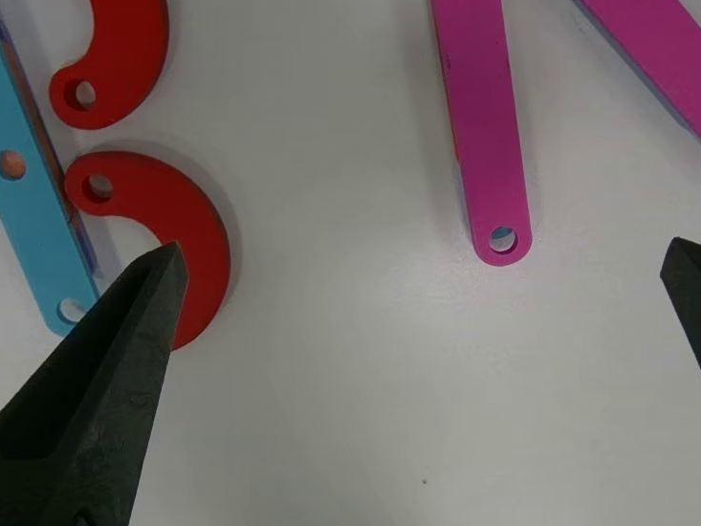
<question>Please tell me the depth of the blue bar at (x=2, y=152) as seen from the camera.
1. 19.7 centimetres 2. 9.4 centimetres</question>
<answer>1. 19.7 centimetres</answer>
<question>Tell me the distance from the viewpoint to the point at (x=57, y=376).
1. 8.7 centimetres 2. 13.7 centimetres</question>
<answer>1. 8.7 centimetres</answer>
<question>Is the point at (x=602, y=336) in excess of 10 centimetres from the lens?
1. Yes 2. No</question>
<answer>1. Yes</answer>
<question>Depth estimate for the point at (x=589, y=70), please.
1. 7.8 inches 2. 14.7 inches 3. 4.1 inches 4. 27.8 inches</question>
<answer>1. 7.8 inches</answer>
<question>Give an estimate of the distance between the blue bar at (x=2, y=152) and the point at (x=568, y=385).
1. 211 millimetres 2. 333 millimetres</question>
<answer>1. 211 millimetres</answer>
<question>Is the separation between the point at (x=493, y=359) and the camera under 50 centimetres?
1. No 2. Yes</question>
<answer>2. Yes</answer>
